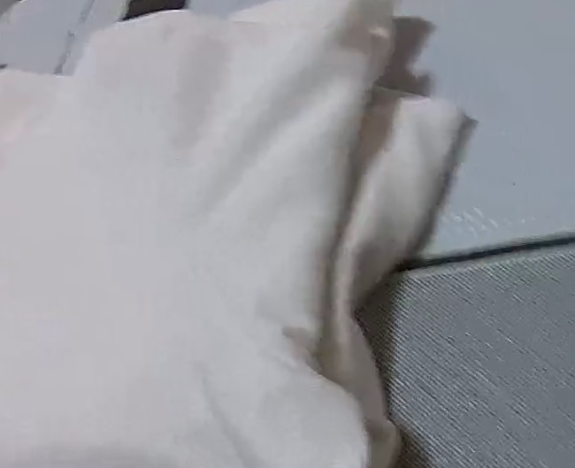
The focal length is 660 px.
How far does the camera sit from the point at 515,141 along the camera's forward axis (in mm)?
220

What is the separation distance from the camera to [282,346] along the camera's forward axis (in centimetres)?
15.8

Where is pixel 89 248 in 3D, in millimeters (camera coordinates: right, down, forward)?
(-66, 2, 217)

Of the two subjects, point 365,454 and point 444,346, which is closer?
point 365,454

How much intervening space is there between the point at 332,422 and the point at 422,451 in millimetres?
47

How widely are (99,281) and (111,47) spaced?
0.120 meters

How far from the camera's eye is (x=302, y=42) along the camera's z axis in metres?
0.217

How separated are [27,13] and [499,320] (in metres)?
0.468

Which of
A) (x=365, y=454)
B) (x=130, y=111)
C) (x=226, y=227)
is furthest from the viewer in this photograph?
(x=130, y=111)

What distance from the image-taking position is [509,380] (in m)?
0.177

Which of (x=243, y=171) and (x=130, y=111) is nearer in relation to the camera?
(x=243, y=171)

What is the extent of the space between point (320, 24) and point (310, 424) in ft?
0.444

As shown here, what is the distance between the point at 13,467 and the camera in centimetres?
19.2

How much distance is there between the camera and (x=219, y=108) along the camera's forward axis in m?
0.224

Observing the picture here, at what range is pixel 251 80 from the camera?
8.79 inches

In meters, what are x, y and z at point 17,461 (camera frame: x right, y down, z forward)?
(-0.089, 0.067, 0.192)

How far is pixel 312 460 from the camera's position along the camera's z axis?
14.0 cm

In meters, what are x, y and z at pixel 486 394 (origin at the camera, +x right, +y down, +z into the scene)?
(0.056, 0.045, 0.178)

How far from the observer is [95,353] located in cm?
19.0

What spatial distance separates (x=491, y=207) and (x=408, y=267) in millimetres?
34

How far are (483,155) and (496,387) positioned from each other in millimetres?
84

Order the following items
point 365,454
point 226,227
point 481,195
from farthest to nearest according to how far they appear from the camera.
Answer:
point 481,195
point 226,227
point 365,454

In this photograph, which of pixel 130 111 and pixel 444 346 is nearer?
pixel 444 346
